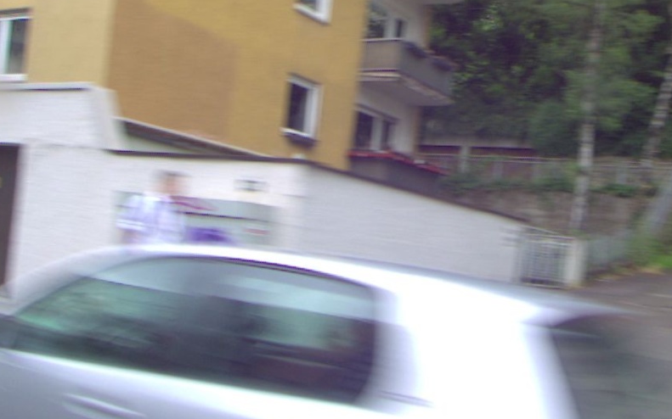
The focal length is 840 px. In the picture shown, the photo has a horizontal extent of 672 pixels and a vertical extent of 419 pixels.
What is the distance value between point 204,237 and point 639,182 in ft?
53.7

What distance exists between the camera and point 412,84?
22.0 metres

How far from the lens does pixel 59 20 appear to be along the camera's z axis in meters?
16.3

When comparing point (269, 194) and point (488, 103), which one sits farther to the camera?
point (488, 103)

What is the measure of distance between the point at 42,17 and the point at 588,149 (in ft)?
46.5

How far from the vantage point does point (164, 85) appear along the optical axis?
54.5 feet

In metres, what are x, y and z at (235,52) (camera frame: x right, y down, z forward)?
(-2.07, -3.18, 18.11)

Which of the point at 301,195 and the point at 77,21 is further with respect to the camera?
the point at 77,21

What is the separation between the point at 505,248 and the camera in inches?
518

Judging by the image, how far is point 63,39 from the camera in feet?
53.2

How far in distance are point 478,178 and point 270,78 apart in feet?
32.7

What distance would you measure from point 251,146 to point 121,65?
3.78 m

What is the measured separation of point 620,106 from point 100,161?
17.0m

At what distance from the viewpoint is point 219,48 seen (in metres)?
17.8

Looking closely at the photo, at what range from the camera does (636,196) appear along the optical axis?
73.2 feet

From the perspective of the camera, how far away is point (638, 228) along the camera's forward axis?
19469mm

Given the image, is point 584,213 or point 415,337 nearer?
point 415,337

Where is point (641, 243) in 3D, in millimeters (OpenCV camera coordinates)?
(7296, 770, 19455)

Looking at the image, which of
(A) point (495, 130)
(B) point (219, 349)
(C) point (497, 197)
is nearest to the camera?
(B) point (219, 349)

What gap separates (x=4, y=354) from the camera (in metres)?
3.63

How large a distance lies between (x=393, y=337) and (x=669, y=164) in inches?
1038

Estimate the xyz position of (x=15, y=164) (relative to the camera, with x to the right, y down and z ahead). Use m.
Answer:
(-4.46, -0.58, 12.18)

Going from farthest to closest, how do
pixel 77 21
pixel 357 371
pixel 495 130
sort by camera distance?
1. pixel 495 130
2. pixel 77 21
3. pixel 357 371
